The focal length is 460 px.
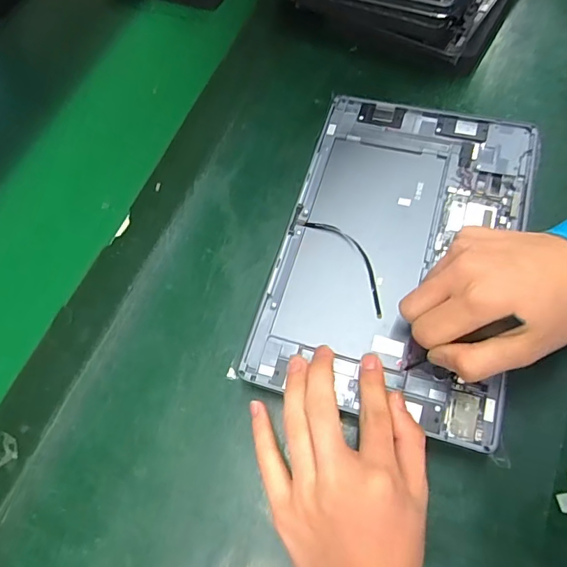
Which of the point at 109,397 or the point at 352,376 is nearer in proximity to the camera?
the point at 352,376

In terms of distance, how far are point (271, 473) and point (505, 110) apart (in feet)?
1.191

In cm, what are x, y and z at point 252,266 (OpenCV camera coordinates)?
(-2.5, -1.4, 36.9)

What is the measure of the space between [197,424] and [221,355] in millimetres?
51

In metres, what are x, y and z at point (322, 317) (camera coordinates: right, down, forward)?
(0.028, 0.024, 0.322)

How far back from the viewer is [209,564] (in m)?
0.285

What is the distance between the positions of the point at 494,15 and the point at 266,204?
269mm

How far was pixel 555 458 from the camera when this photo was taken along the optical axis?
11.46 inches

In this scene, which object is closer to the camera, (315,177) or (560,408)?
(560,408)

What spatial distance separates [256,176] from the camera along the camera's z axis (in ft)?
1.326

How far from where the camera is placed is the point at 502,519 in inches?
10.94

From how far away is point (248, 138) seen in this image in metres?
0.418

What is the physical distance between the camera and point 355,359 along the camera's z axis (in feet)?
1.002

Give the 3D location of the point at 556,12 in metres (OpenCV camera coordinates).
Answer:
(0.262, -0.260, 0.437)

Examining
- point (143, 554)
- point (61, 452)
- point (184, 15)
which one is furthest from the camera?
point (184, 15)

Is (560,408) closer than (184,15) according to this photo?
Yes

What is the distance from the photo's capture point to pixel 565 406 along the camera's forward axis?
0.301 metres

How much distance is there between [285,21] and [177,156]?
0.641ft

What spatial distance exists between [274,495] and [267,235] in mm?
199

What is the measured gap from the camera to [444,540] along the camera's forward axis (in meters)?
0.278

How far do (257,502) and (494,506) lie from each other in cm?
14.8

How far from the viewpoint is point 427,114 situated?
37.8 cm

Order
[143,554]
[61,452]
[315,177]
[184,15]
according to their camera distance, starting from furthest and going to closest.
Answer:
[184,15] → [315,177] → [61,452] → [143,554]
